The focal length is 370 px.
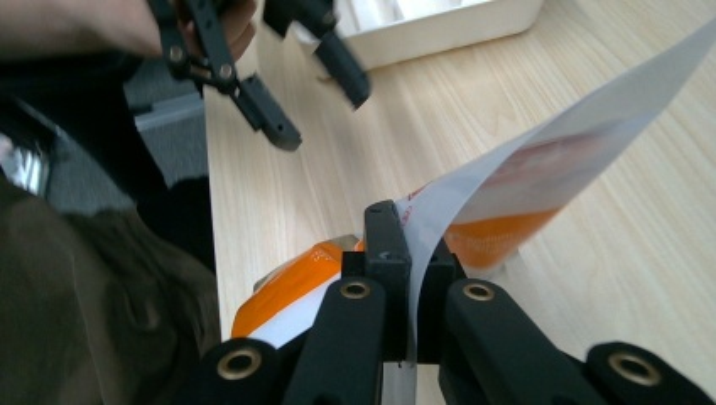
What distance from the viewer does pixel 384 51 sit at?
321 mm

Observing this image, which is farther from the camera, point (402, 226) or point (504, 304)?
point (402, 226)

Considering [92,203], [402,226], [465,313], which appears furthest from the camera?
[92,203]

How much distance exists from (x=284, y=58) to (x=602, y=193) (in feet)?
1.000

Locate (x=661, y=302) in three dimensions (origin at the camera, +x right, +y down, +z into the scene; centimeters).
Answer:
(18.8, 6.2, 22.5)

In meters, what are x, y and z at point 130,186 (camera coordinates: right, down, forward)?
(-0.306, -0.021, 0.492)

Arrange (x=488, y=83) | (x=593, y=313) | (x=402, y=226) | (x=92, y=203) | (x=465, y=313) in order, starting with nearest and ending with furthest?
(x=465, y=313), (x=402, y=226), (x=593, y=313), (x=488, y=83), (x=92, y=203)

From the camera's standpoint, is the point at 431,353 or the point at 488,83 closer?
the point at 431,353

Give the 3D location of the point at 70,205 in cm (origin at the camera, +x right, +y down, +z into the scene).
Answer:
(-88.7, 0.9, 112.4)

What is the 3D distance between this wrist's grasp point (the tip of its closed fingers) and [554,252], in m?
0.186

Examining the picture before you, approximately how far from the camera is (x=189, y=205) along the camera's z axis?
15.35 inches

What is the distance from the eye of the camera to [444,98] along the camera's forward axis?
0.320 metres

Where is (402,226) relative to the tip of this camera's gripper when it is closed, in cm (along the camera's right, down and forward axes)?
(0.3, 0.0, -1.9)

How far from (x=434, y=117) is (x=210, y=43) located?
196 millimetres

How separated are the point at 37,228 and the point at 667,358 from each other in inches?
17.55

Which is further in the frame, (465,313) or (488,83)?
(488,83)

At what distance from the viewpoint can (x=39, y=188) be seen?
1153mm

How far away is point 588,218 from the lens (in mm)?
256

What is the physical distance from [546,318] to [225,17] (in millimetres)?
271

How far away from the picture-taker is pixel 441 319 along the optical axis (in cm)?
7.6

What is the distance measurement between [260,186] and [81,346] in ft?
0.559

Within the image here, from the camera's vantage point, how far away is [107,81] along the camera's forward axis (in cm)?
34.6

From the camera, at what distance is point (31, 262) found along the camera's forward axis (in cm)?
27.1

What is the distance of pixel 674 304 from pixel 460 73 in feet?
0.764

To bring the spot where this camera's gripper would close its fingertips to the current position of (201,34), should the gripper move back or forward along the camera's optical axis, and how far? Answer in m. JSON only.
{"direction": "forward", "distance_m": 0.056}

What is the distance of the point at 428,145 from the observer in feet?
0.983

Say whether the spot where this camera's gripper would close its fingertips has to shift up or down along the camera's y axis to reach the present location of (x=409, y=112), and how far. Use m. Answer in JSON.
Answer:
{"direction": "up", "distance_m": 0.085}
